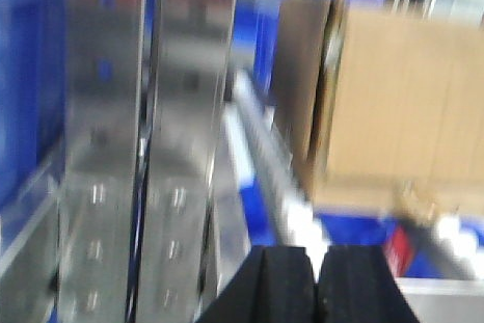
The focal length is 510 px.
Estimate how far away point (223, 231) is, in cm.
41.8
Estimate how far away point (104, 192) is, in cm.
39.1
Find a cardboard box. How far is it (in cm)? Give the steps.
Location: (407, 113)
Edge pixels: (435, 209), (460, 25)
Size in pixels = sqrt((460 - 435)**2 + (209 - 25)**2) = 186 px
Actual size ~ 17.2 cm
Depth = focal length * actual size / size in pixels = 510 * 17.2 / 186 = 47.2 cm
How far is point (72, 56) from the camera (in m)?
0.350
